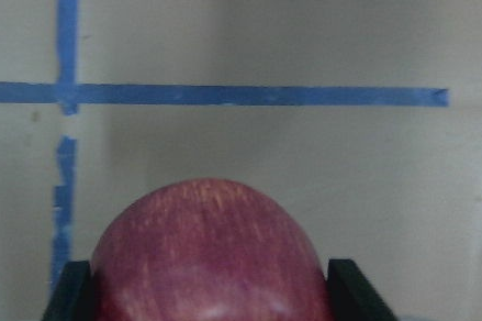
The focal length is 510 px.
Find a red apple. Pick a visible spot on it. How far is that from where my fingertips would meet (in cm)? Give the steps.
Where the fingertips would meet: pixel (207, 281), depth: about 16.0 cm
Red apple: pixel (210, 275), depth: about 13.3 cm
Forward = object depth - fingertip depth = 13.3 - 16.0 = -2.7 cm
Right of the fingertips: about -0.1 cm
Down from the fingertips: about -1.1 cm
Distance = sqrt(forward^2 + right^2 + down^2) = sqrt((-2.7)^2 + (-0.1)^2 + (-1.1)^2) = 2.9 cm
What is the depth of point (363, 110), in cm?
27.3
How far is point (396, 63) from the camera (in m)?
0.272
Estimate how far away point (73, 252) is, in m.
0.260
